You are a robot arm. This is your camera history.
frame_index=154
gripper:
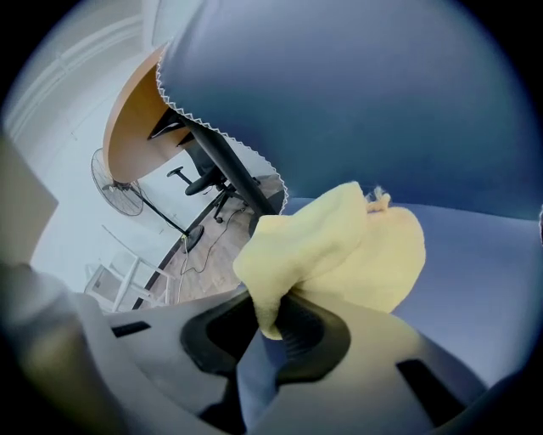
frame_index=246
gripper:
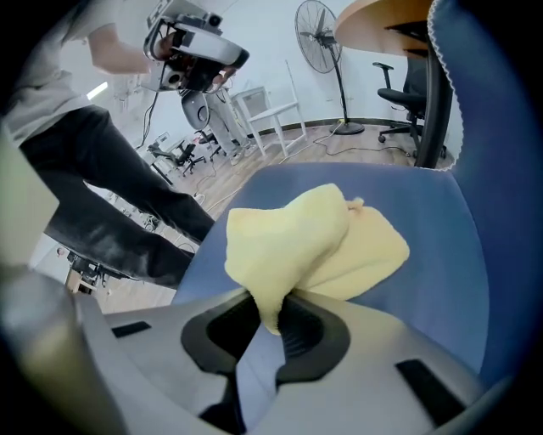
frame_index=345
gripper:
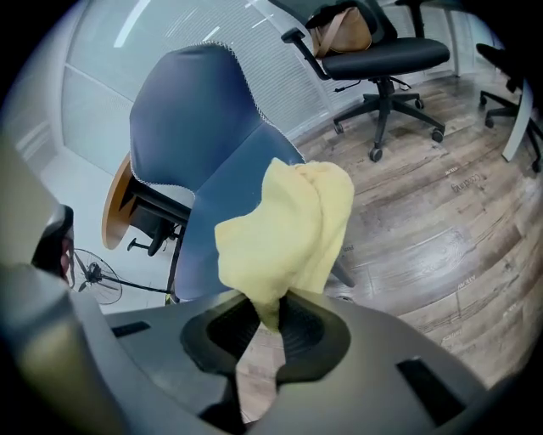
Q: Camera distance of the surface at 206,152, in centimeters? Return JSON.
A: {"estimate_cm": 33.4}
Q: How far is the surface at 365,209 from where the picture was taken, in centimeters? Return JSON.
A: {"estimate_cm": 45.4}
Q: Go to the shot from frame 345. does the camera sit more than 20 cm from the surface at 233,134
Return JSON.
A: {"estimate": true}
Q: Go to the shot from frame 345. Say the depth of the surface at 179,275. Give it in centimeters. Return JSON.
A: {"estimate_cm": 27.1}
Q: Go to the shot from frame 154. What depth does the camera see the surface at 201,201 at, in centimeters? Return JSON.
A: {"estimate_cm": 161.2}
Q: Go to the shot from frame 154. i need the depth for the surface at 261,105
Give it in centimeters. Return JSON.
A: {"estimate_cm": 8.1}
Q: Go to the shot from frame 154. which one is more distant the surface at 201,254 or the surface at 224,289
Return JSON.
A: {"estimate": "surface at 201,254"}
